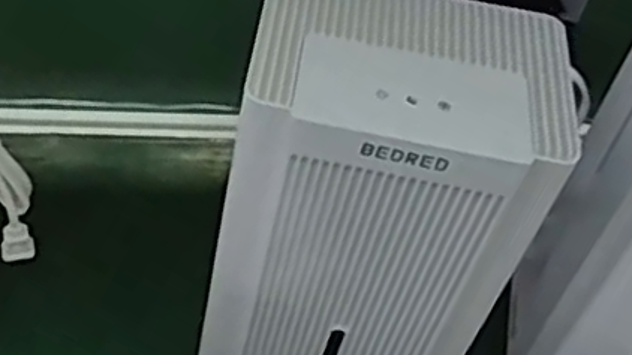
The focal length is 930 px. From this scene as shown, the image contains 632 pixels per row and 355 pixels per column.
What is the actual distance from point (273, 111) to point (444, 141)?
0.097 m

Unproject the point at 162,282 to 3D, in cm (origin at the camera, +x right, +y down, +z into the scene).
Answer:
(-16.2, 11.0, 96.9)

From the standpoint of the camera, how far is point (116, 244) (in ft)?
3.170

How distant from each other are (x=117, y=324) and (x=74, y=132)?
0.207 metres

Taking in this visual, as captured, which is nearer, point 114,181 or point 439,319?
point 439,319

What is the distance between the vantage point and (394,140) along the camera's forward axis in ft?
1.742

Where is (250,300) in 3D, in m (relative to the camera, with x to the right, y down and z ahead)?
(-0.047, 0.087, 0.666)

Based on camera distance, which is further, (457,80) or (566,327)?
(566,327)

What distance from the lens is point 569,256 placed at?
0.738 m

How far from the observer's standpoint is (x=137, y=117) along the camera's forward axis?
3.181ft

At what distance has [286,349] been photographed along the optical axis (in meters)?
0.705

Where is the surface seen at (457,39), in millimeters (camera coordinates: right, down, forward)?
(87, -86, 583)

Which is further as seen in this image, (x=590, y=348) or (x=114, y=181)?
(x=114, y=181)

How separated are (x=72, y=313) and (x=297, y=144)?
522 millimetres

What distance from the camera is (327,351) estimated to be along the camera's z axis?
2.290ft

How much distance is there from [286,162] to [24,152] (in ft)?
1.588

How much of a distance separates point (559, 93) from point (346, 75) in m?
0.127

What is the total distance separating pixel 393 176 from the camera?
1.790 ft

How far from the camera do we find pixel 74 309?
966 millimetres

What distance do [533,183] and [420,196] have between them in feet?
0.209

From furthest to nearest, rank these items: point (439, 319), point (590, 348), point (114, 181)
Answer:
point (114, 181), point (590, 348), point (439, 319)

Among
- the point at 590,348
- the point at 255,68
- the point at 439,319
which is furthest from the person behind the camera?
the point at 590,348

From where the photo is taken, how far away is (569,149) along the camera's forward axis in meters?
0.542
